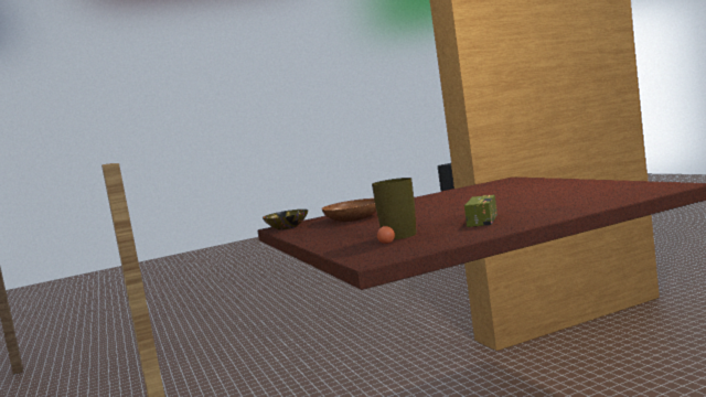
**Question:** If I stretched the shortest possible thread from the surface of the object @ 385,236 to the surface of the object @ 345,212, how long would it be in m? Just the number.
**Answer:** 0.272

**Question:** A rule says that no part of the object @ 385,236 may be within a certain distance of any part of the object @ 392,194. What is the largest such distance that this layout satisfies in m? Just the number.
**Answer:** 0.014

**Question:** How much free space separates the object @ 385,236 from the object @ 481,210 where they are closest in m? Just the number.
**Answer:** 0.145

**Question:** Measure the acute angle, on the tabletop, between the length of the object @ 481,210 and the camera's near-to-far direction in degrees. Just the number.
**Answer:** 21

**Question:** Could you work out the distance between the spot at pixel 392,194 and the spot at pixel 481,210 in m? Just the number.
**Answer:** 0.171

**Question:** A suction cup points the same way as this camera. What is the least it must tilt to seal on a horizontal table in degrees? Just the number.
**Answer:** 83

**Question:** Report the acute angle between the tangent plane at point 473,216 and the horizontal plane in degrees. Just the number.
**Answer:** 90

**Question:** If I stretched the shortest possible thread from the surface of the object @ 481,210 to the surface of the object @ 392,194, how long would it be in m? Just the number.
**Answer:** 0.092

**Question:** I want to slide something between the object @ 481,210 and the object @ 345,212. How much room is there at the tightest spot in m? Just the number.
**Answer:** 0.258

